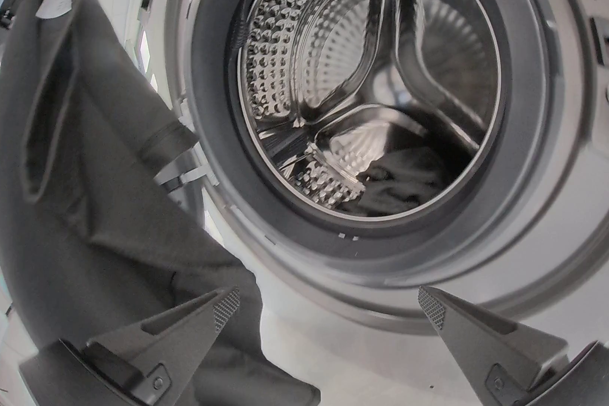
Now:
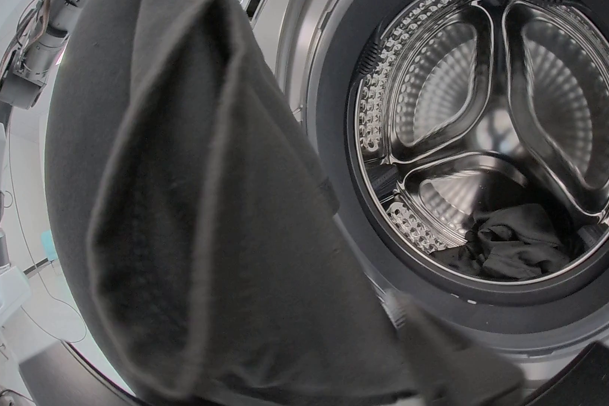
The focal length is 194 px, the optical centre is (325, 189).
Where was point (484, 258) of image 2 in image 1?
[364, 200]
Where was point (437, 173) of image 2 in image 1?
[342, 130]
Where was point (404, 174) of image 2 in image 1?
[314, 134]
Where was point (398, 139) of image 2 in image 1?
[305, 102]
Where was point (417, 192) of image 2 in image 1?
[329, 150]
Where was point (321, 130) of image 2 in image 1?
[202, 105]
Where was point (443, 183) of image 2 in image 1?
[347, 138]
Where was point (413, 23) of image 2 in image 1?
out of view
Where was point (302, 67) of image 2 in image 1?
[182, 52]
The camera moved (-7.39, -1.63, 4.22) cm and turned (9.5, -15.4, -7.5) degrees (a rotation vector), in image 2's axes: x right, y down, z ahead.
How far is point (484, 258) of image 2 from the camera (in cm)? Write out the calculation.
Same point in image 1: (364, 200)
Lens distortion: too large to triangulate
Depth ≈ 17.7 cm
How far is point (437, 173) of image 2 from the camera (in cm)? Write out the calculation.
Same point in image 1: (342, 130)
Lens distortion: too large to triangulate
Depth ≈ 39.1 cm
